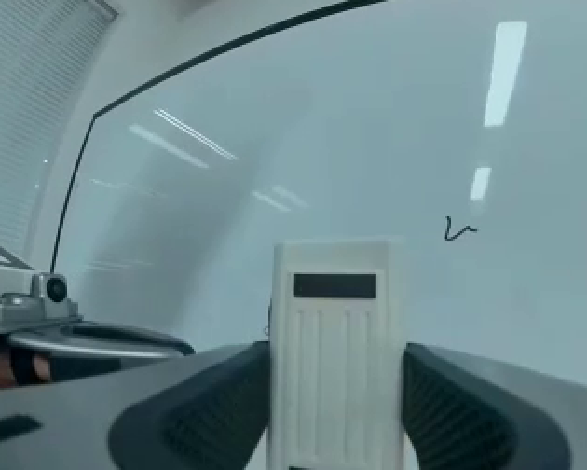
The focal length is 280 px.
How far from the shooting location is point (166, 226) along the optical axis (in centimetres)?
42.3

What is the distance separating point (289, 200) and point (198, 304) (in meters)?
0.180

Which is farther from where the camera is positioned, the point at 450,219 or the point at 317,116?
the point at 317,116

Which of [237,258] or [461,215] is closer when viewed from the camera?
[461,215]

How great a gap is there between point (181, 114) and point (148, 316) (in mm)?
340

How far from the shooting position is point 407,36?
28.1 centimetres

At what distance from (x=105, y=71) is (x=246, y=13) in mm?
663

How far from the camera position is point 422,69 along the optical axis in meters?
0.266

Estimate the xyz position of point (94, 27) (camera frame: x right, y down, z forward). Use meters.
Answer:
(-0.900, -0.860, 0.921)

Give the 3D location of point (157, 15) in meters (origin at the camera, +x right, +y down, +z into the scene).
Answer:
(-0.734, -1.085, 1.147)

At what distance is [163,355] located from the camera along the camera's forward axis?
0.485ft

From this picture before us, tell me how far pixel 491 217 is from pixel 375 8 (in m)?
0.328

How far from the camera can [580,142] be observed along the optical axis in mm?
174

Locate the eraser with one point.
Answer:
(338,345)

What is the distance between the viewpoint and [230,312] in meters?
0.333

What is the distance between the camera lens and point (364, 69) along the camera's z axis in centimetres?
30.2

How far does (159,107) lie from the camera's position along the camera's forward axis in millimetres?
519

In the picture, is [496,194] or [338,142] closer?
[496,194]
